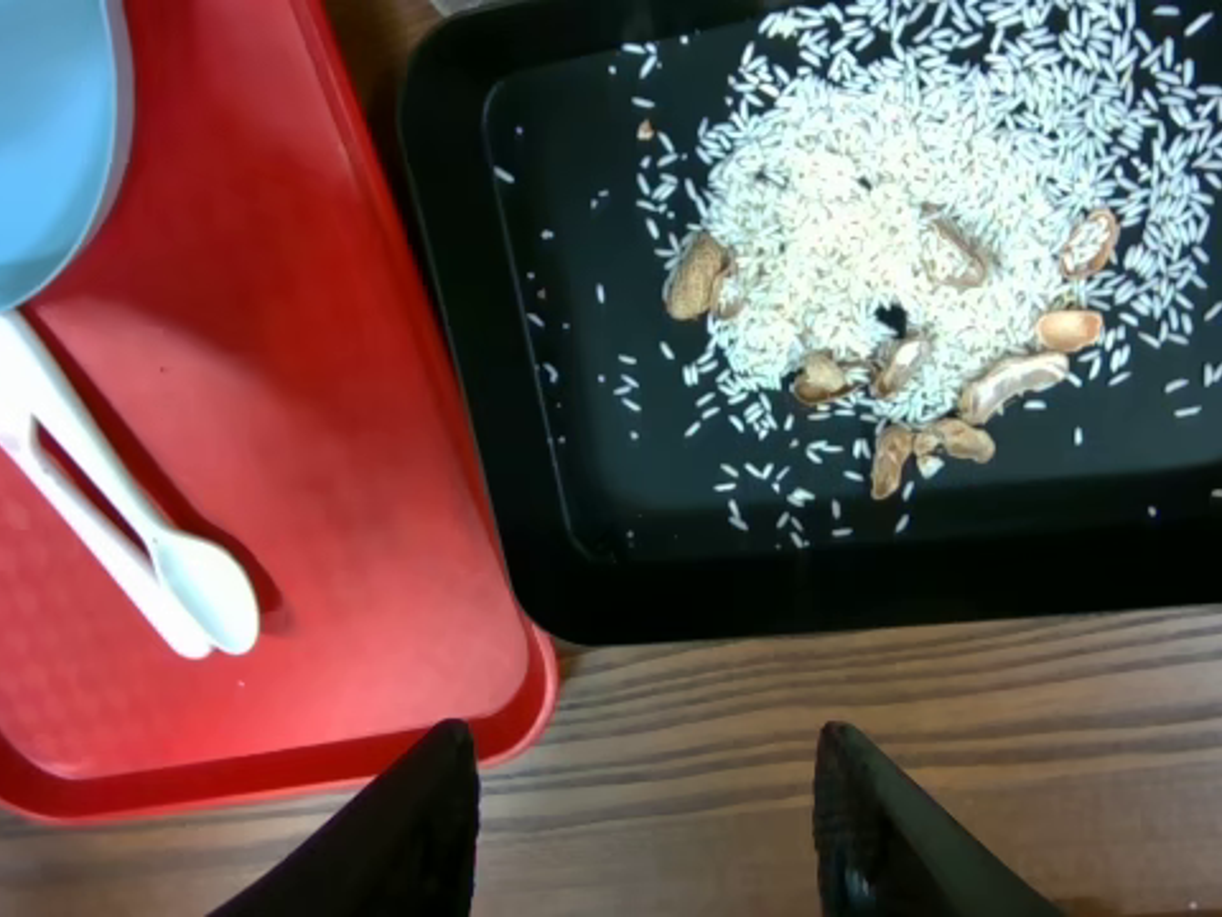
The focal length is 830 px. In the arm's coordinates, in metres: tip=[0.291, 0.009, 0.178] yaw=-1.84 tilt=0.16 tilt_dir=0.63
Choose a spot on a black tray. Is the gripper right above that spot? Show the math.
Black tray: at (1039, 538)
Where the gripper would land: (719, 384)
Error right in the image: about 0.105 m
Error up in the image: about -0.047 m
Image right, in the arm's axes = (cos(yaw), sin(yaw)) = (cos(-1.84), sin(-1.84)) = (-0.266, -0.964)
Image up, in the arm's axes = (-sin(yaw), cos(yaw)) = (0.964, -0.266)
Move = error right * image right + error up * image up = 0.105 * (-0.266, -0.964) + (-0.047) * (0.964, -0.266) = (-0.073, -0.089) m
New position = tip + move = (0.291, 0.009) + (-0.073, -0.089) = (0.218, -0.080) m
Distance to move = sqrt((-0.073)^2 + (-0.089)^2) = 0.115 m
Lined up (within 0.02 m)? 0.115 >= 0.02, so no
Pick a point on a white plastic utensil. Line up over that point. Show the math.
White plastic utensil: at (197, 569)
Where the gripper would land: (719, 384)
Error right in the image: about -0.197 m
Error up in the image: about -0.080 m
Image right, in the arm's axes = (cos(yaw), sin(yaw)) = (cos(-1.84), sin(-1.84)) = (-0.266, -0.964)
Image up, in the arm's axes = (-sin(yaw), cos(yaw)) = (0.964, -0.266)
Move = error right * image right + error up * image up = -0.197 * (-0.266, -0.964) + (-0.080) * (0.964, -0.266) = (-0.025, 0.211) m
New position = tip + move = (0.291, 0.009) + (-0.025, 0.211) = (0.266, 0.220) m
Distance to move = sqrt((-0.025)^2 + 0.211^2) = 0.212 m
Lined up before the move (within 0.02 m)? 0.212 >= 0.02, so no
